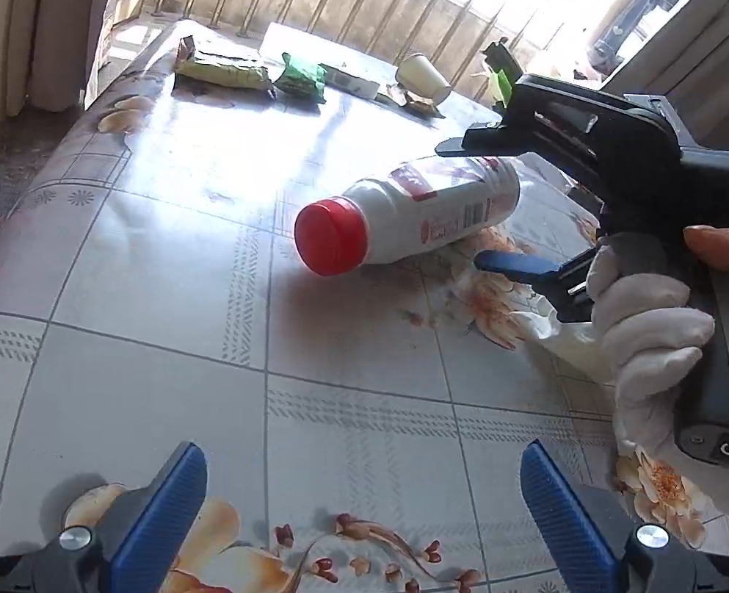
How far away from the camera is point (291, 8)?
1.765 metres

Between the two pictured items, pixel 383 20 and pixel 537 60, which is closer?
pixel 537 60

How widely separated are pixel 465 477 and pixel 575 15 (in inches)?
83.07

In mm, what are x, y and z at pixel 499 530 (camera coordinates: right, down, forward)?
(65, 111, 189)

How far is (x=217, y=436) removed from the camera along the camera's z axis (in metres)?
0.162

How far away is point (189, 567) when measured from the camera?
12.3 centimetres

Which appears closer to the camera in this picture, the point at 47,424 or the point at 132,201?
the point at 47,424

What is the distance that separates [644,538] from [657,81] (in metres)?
1.427

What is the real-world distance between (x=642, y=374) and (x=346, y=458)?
0.404 feet

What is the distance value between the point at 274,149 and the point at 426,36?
195.8 cm

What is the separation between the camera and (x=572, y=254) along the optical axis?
455 mm

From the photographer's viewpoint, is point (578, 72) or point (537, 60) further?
point (537, 60)

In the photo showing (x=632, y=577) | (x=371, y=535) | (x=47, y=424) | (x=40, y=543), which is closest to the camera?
(x=632, y=577)

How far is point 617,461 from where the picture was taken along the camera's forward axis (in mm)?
262

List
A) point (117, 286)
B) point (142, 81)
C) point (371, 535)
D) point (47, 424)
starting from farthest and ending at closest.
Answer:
point (142, 81), point (117, 286), point (371, 535), point (47, 424)

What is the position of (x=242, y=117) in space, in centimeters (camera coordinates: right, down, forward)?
(-9.8, -14.7, 33.9)

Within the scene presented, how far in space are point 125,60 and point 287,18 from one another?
2.753 ft

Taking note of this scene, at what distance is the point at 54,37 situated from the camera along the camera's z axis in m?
0.779

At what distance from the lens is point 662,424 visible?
0.452 feet

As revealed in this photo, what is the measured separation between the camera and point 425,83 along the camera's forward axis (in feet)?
2.303

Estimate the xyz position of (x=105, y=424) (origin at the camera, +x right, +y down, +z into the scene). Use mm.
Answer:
(-96, 46, 143)

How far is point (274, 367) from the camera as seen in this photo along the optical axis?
197 mm

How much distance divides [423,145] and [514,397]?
307mm
